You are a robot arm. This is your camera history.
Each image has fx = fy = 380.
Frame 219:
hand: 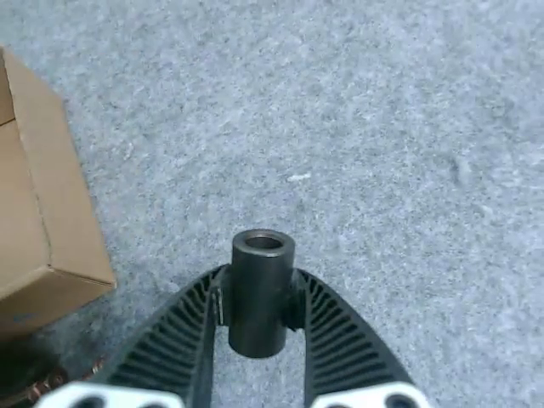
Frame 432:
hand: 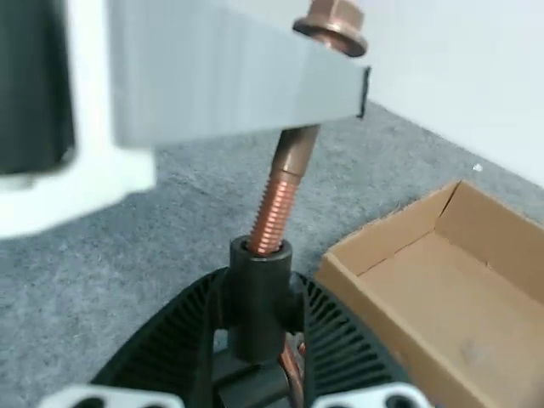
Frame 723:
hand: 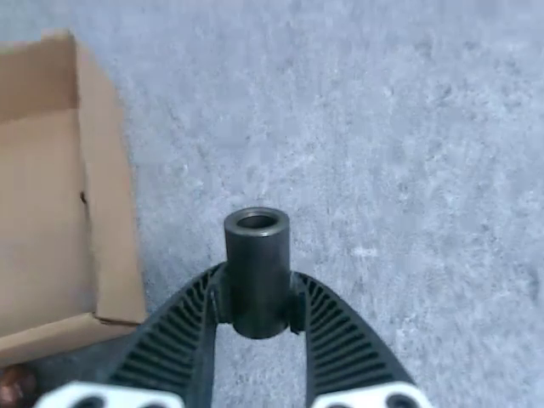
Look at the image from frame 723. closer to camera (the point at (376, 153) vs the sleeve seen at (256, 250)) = The sleeve seen at (256, 250).
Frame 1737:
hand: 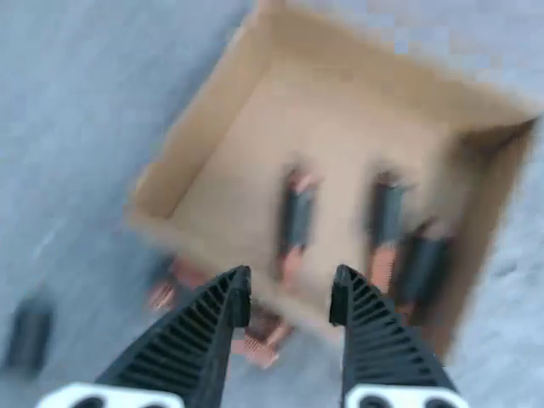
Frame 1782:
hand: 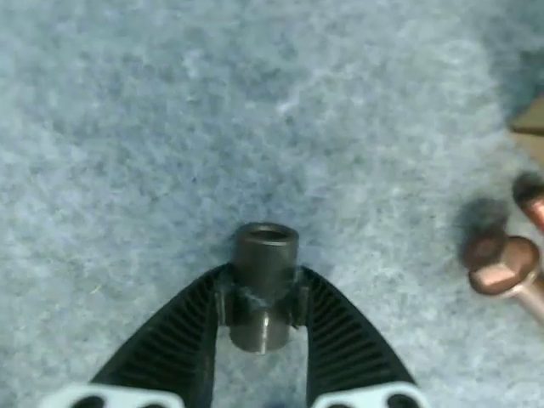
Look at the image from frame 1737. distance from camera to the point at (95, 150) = 234 millimeters.
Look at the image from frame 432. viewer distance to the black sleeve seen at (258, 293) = 112 millimeters.
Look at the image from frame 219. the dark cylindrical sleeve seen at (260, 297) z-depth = 117 millimeters.
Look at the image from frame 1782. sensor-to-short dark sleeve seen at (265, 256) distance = 115 millimeters.
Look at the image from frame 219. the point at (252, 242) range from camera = 128 millimeters.
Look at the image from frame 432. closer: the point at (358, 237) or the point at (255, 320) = The point at (255, 320).
